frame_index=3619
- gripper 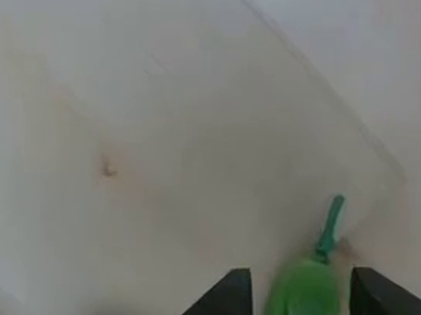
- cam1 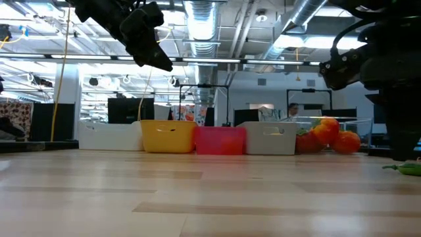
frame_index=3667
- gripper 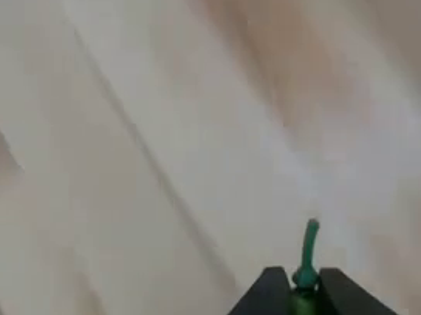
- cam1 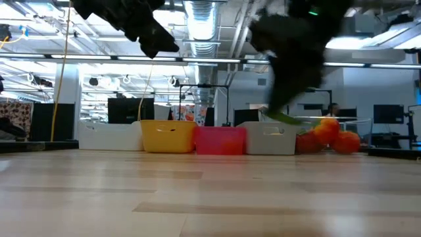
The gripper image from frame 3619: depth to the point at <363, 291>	3.5 in
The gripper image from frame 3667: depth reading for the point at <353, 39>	7.1 in
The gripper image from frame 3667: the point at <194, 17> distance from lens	7.5 in
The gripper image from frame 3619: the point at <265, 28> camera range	4.5 in
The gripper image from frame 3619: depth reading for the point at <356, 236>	4.8 in
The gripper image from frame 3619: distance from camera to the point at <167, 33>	4.6 in
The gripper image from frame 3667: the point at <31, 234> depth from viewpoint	7.2 in
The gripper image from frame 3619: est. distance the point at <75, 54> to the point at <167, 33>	0.8 in
